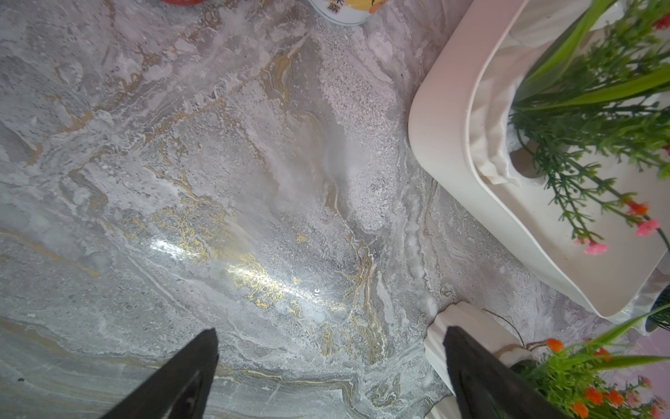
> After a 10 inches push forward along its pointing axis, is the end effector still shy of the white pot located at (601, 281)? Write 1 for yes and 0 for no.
0
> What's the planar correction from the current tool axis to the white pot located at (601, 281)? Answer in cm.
34.4 centimetres right, then 12.8 centimetres down.
